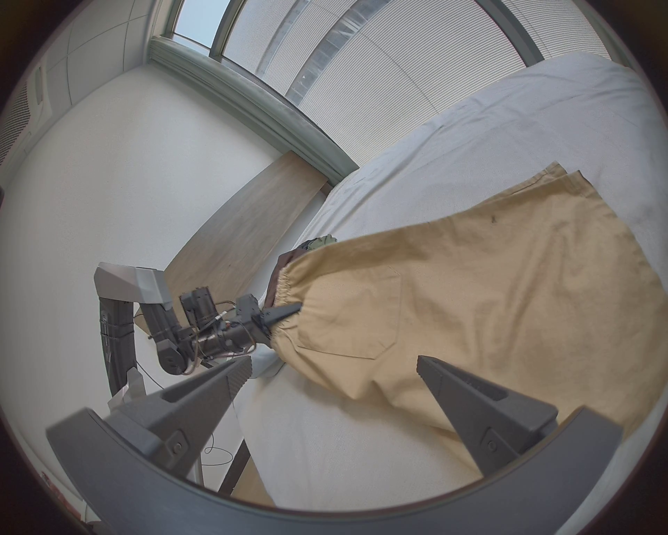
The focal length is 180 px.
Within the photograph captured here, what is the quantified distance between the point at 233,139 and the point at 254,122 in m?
0.216

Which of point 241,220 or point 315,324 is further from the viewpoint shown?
point 241,220

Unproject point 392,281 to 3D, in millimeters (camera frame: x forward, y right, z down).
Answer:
(230, 78, 17)

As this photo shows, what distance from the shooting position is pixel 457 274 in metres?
0.183

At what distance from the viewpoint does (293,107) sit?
104.3 centimetres

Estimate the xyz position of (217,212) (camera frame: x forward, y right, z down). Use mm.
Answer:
(885, -654, -316)

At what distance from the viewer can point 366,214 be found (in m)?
0.526

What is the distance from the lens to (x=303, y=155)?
1236mm

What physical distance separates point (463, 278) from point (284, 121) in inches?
55.83

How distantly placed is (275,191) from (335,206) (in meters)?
0.488

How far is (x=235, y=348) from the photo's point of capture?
0.872 ft

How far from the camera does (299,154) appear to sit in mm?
1235

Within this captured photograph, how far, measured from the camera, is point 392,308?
0.204 m

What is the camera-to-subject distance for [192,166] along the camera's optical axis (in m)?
0.852

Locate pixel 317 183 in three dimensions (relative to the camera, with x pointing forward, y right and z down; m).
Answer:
(1.307, -0.123, -0.650)

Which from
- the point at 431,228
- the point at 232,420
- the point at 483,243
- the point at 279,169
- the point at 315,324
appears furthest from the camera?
the point at 279,169

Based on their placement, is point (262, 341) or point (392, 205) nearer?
point (262, 341)

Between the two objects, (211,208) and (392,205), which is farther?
(211,208)

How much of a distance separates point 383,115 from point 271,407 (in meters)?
1.443

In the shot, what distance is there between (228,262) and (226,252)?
57mm

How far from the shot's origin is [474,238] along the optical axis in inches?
7.02

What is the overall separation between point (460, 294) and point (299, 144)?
141.6 centimetres

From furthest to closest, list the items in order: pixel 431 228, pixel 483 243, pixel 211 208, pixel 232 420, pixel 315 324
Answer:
pixel 211 208, pixel 232 420, pixel 315 324, pixel 431 228, pixel 483 243
